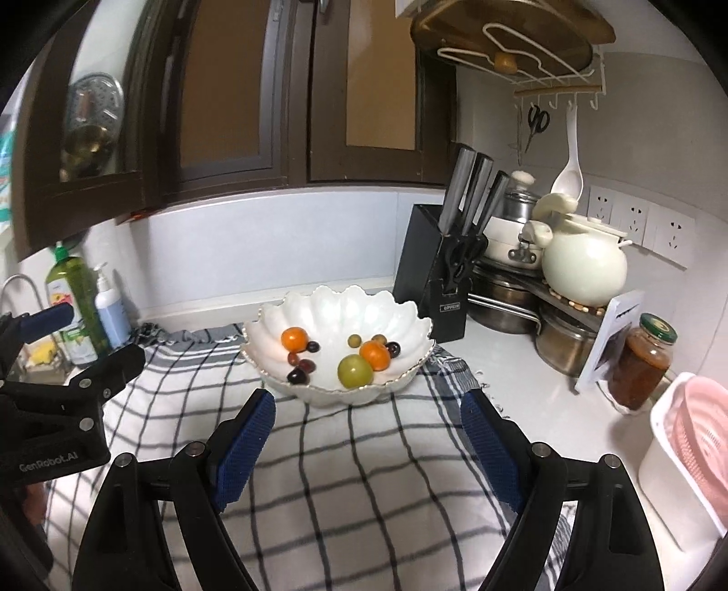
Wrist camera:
The cream kettle @ column 584, row 267 or the white scalloped bowl @ column 400, row 313, which one's closer? The cream kettle
The black knife block @ column 430, row 272 or the green fruit @ column 355, row 371, which one's closer? The green fruit
The surface at column 305, row 242 or the checked cloth @ column 355, row 477, which one's closer? The checked cloth @ column 355, row 477
The surface at column 351, row 434 or the surface at column 280, row 91, which one's closer? The surface at column 351, row 434
The surface at column 363, row 442 or the surface at column 577, row 174, which one's closer? The surface at column 363, row 442
depth of the surface at column 500, row 217
Roughly is fine. 48 centimeters
